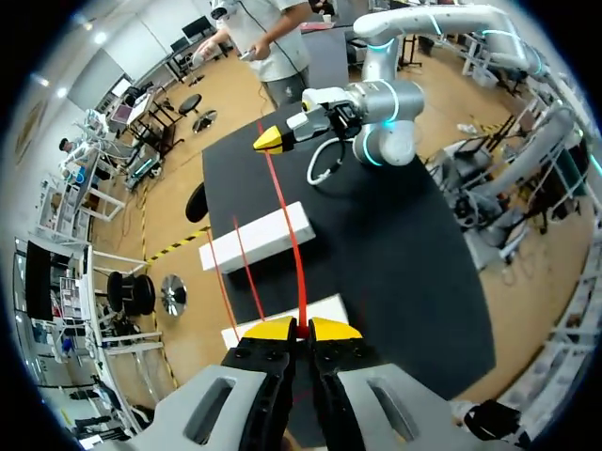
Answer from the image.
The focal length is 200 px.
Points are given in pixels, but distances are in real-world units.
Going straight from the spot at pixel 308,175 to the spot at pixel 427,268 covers forty-two centimetres.
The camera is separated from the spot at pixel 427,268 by forty-four centimetres.
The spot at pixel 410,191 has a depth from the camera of fifty centimetres.
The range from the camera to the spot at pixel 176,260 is one hundred fifty-one centimetres.
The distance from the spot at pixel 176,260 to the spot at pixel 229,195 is one hundred thirty-four centimetres.
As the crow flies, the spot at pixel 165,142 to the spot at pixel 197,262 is one hundred eighty-eight centimetres.
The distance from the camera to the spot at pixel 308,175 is fifty-six centimetres.
